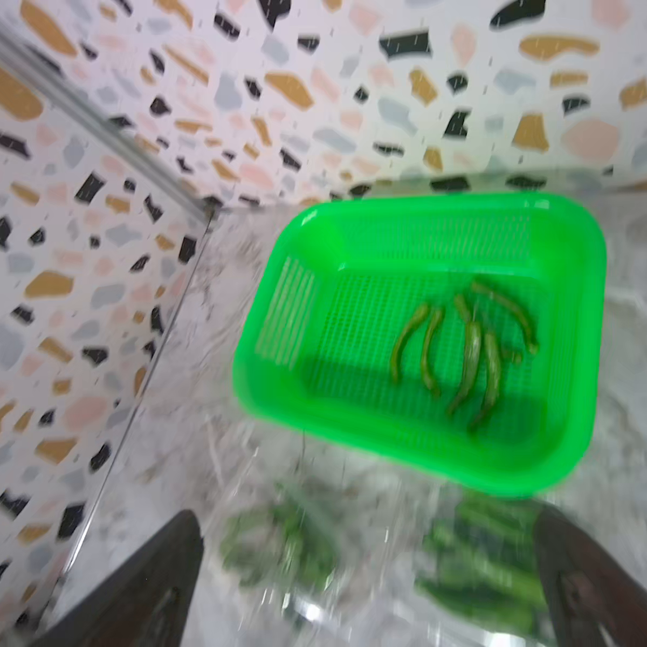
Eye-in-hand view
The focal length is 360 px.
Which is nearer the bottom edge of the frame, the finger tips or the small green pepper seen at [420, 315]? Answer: the finger tips
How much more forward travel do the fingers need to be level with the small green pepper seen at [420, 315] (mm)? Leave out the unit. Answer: 351
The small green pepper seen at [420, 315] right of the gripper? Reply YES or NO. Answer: YES
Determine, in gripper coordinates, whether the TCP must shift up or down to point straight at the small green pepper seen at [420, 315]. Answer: down
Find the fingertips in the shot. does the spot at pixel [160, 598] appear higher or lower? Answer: lower
